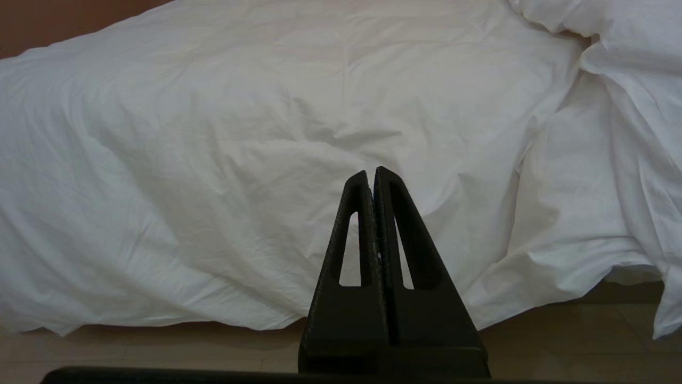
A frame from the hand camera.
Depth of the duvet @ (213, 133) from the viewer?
51 centimeters

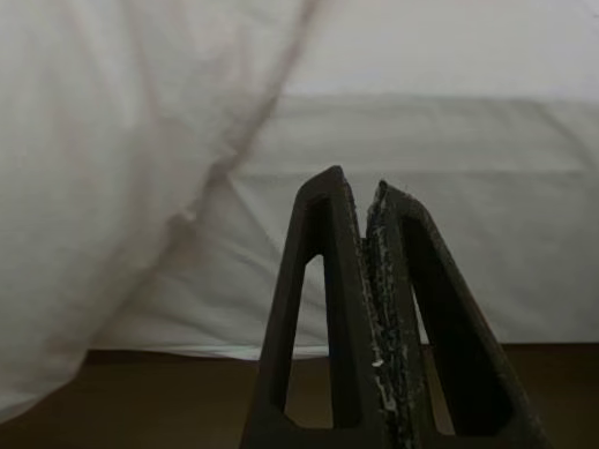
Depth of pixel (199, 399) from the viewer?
79 centimeters

